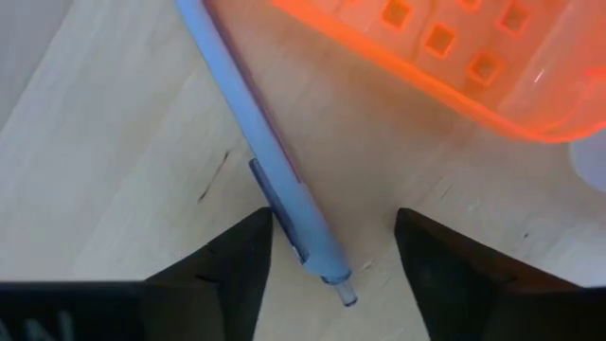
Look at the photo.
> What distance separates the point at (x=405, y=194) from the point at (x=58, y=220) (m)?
I'd say 0.117 m.
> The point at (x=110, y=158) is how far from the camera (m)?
Approximately 0.101 m.
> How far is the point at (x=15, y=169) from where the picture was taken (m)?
0.103 m from the camera.
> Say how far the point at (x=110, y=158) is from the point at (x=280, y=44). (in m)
That's roughly 0.067 m.
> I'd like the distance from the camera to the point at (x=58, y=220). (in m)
That's 0.104 m.
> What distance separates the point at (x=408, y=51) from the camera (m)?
Approximately 0.090 m.
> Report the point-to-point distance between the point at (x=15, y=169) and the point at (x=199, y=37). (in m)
Roughly 0.078 m in a straight line.
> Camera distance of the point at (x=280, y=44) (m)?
Somewhere near 0.093 m.
